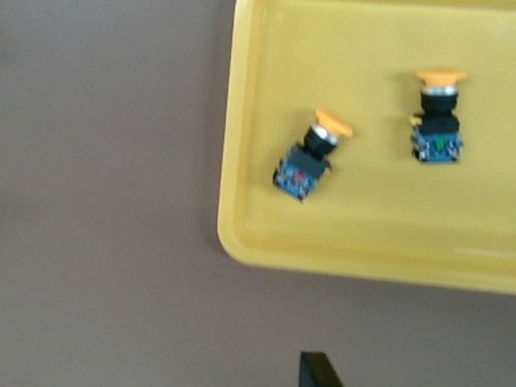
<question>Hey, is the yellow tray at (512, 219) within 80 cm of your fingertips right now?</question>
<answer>Yes.</answer>
